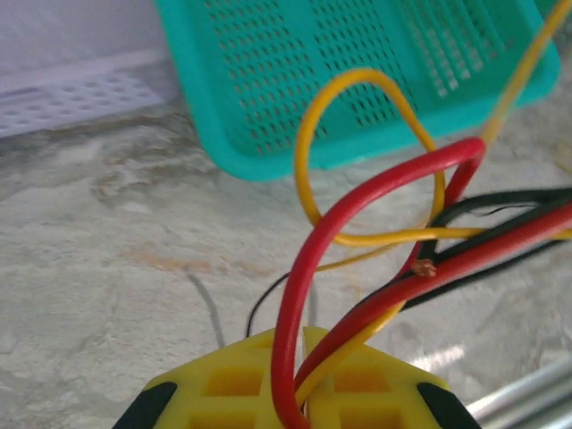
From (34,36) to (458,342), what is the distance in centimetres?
45.2

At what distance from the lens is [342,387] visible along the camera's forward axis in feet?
0.231

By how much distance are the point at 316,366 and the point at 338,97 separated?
30.3 cm

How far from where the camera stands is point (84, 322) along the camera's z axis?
0.263m

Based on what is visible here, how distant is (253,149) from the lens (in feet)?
1.004

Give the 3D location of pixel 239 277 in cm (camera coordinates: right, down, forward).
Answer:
(-4.1, 5.1, 28.8)

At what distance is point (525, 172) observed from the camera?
1.159 feet

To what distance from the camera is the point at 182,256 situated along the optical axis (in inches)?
11.18

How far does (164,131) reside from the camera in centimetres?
30.1

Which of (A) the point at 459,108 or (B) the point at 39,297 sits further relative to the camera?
(B) the point at 39,297

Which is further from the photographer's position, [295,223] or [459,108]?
[295,223]

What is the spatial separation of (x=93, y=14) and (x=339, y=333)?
365mm

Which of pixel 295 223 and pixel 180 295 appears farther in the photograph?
pixel 295 223

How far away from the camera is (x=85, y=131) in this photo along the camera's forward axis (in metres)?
0.290

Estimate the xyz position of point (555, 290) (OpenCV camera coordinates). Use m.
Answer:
(0.255, 0.073, 0.333)

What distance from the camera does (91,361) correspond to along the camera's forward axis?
10.20 inches

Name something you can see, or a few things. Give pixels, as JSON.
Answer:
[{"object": "cables", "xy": [500, 242]}]

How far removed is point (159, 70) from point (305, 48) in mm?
148
